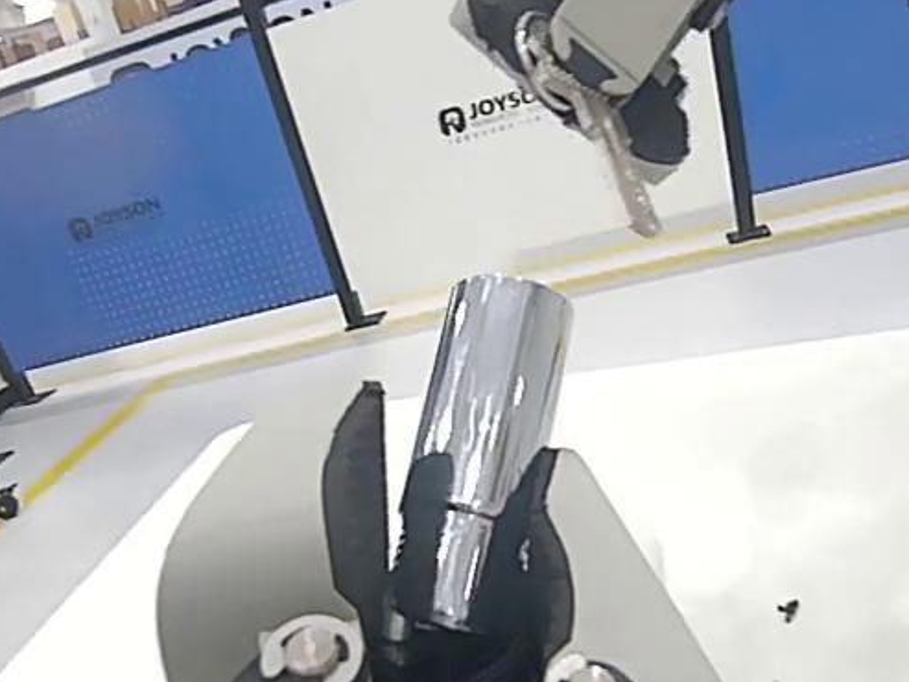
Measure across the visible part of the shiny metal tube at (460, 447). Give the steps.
Actual span ≈ 1.7 cm
Endpoints: (418, 438), (529, 463)
Apparent span = √((529 - 418)² + (463 - 438)²) = 114 px
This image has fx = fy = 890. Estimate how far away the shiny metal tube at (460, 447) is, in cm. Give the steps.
Distance = focal length × actual span / apparent span = 890 × 1.7 / 114 = 13.3 cm
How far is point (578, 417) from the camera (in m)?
0.616
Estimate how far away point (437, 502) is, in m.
0.120
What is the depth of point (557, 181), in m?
3.043
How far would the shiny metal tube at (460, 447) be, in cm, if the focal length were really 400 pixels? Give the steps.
Distance = focal length × actual span / apparent span = 400 × 1.7 / 114 = 6.0 cm
